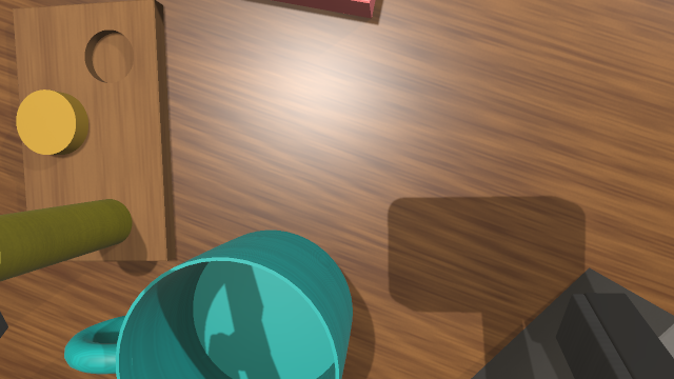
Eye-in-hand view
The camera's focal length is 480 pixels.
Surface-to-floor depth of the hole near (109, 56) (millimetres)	5
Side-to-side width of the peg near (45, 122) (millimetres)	27
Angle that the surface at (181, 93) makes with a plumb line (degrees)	90
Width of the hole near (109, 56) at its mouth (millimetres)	22
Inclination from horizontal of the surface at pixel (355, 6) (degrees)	90
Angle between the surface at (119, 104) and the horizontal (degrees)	0
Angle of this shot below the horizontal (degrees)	82
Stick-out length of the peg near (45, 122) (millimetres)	8
